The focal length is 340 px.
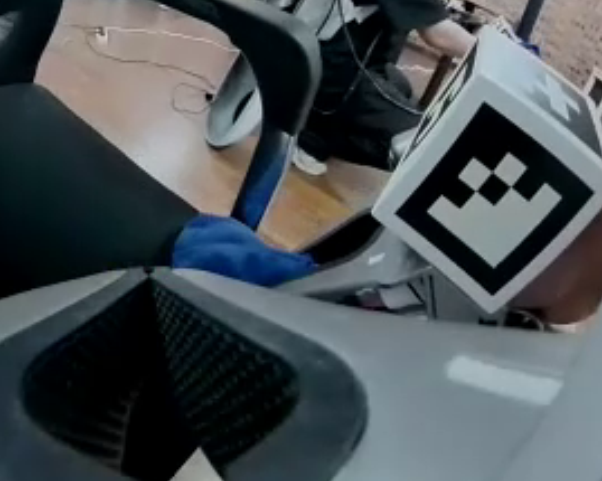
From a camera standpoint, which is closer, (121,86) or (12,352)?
(12,352)

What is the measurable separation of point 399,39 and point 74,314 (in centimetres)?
120.7

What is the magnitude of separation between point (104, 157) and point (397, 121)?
39.91 inches

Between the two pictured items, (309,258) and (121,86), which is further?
(121,86)

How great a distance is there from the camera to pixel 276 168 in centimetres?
28.8

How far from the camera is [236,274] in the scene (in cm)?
24.0

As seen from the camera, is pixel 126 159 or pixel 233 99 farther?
pixel 233 99

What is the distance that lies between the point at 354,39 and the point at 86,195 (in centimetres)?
99.0

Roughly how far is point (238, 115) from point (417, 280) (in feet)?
3.49

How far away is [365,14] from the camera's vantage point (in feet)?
3.02

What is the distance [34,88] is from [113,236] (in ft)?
0.90

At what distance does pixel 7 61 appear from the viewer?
0.866 feet

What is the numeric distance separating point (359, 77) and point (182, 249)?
96.2cm

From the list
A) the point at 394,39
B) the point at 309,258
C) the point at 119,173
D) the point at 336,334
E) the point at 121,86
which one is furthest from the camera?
the point at 121,86

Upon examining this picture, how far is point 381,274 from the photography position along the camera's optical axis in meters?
0.18

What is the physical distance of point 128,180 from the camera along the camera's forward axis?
321 mm

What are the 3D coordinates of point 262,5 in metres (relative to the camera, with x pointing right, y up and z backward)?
(-0.015, 0.171, -0.217)

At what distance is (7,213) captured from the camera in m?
0.23

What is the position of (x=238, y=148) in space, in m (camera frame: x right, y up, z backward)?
(-0.210, 0.320, -1.189)

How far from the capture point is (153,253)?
0.29 metres

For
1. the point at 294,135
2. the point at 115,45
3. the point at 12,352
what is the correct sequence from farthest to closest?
the point at 115,45
the point at 294,135
the point at 12,352

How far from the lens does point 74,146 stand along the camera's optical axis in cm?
30.9

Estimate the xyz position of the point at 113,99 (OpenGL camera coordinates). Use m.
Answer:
(-0.703, 0.523, -1.088)
